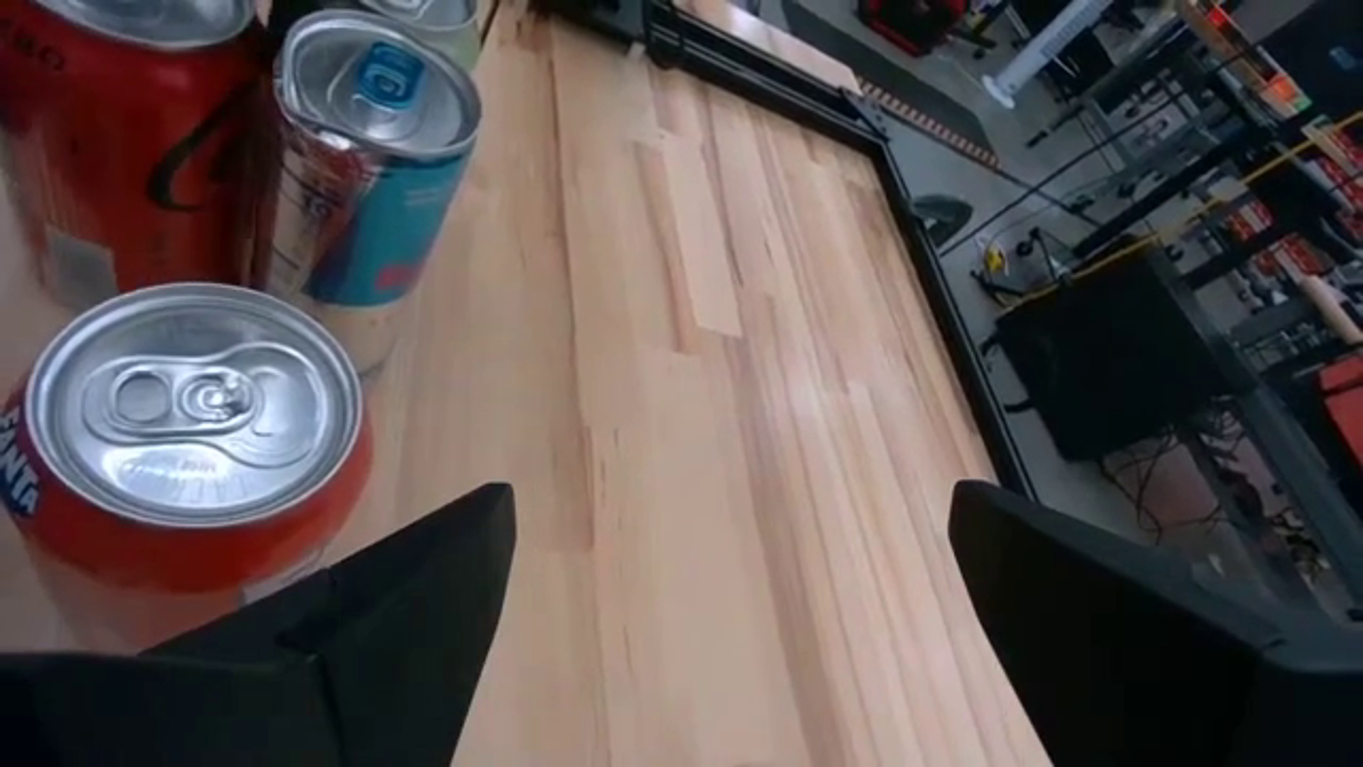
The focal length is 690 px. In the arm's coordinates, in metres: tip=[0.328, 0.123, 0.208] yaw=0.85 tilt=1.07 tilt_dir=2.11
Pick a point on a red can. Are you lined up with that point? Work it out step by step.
Red can: at (182, 437)
Going straight down, the gripper lands at: (415, 729)
Error right in the picture: about -0.085 m
Error up in the picture: about 0.018 m
Picture right, in the arm's axes = (cos(yaw), sin(yaw)) = (cos(0.85), sin(0.85)) = (0.660, 0.751)
Picture up, in the arm's axes = (-sin(yaw), cos(yaw)) = (-0.751, 0.660)
Move = error right * picture right + error up * picture up = -0.085 * (0.660, 0.751) + 0.018 * (-0.751, 0.660) = (-0.070, -0.052) m
New position = tip + move = (0.328, 0.123) + (-0.070, -0.052) = (0.258, 0.071) m
Length of the move = sqrt((-0.070)^2 + (-0.052)^2) = 0.087 m
Lined up (within 0.02 m)? 0.087 >= 0.02, so no
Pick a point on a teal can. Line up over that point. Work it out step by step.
Teal can: at (363, 150)
Going straight down, the gripper lands at: (415, 729)
Error right in the picture: about -0.076 m
Error up in the picture: about 0.101 m
Picture right, in the arm's axes = (cos(yaw), sin(yaw)) = (cos(0.85), sin(0.85)) = (0.660, 0.751)
Picture up, in the arm's axes = (-sin(yaw), cos(yaw)) = (-0.751, 0.660)
Move = error right * picture right + error up * picture up = -0.076 * (0.660, 0.751) + 0.101 * (-0.751, 0.660) = (-0.126, 0.010) m
New position = tip + move = (0.328, 0.123) + (-0.126, 0.010) = (0.202, 0.133) m
Length of the move = sqrt((-0.126)^2 + 0.010^2) = 0.126 m
Lined up to begin with (within 0.02 m)? 0.126 >= 0.02, so no
